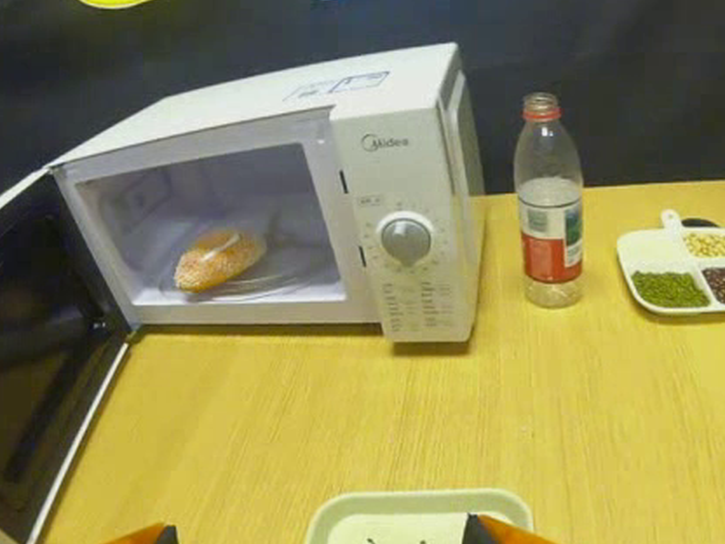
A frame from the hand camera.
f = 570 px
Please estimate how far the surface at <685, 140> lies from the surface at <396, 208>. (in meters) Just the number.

0.535

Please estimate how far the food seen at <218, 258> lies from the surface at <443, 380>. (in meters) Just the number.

0.291

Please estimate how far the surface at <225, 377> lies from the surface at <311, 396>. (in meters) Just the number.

0.100

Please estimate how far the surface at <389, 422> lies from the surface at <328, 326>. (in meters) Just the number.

0.169

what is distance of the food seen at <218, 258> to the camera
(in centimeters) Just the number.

59.8

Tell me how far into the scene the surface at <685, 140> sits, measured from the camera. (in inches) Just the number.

27.0

